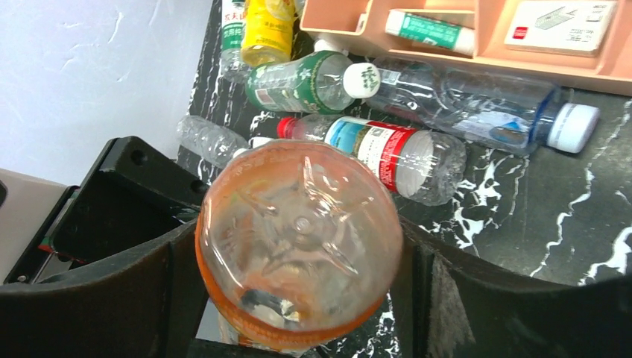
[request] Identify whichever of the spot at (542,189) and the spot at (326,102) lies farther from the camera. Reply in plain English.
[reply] When the spot at (542,189) and the spot at (326,102) are compared by camera distance, the farther is the spot at (326,102).
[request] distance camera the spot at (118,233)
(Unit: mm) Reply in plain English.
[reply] Relative to the camera, the spot at (118,233) sits at a depth of 158 millimetres.
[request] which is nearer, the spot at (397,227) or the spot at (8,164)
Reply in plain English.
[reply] Of the spot at (397,227) and the spot at (8,164), nearest the camera position is the spot at (397,227).
